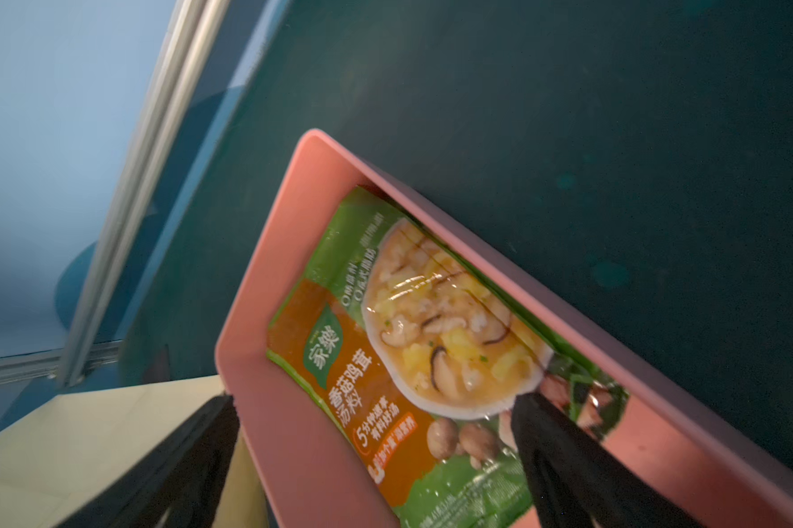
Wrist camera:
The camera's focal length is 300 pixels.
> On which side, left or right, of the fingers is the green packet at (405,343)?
right
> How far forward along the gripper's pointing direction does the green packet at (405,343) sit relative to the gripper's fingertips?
59 mm
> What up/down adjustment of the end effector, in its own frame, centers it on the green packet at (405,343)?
22 mm down
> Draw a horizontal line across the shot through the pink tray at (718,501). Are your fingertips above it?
yes
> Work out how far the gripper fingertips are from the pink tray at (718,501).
131 mm
